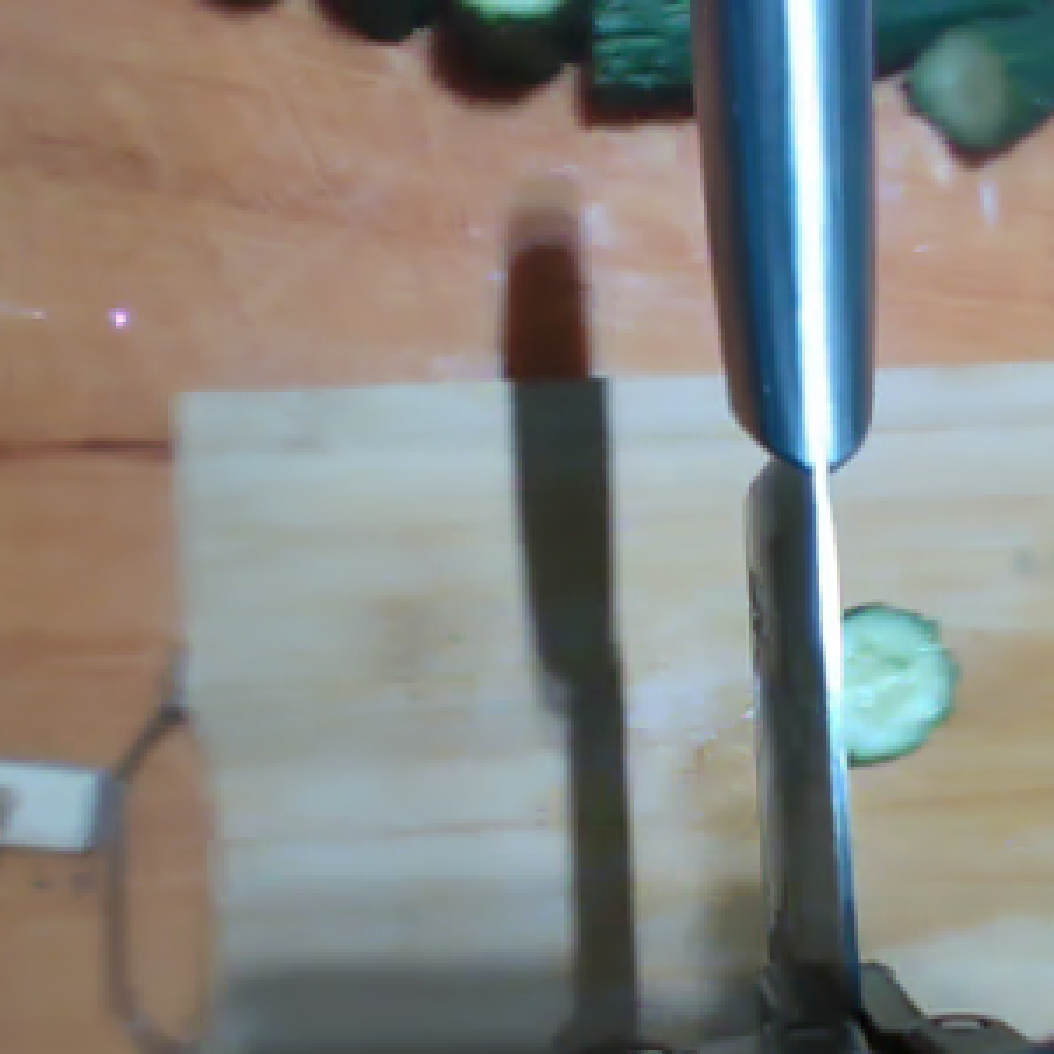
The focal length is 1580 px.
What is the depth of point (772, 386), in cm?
19.4
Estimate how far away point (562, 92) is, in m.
0.418
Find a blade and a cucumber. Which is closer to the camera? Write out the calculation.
Blade: pixel (789, 502), depth ≈ 19.4 cm
Cucumber: pixel (905, 670), depth ≈ 38.4 cm
Compare the depths: 19.4 < 38.4
Answer: blade
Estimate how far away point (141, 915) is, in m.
0.396
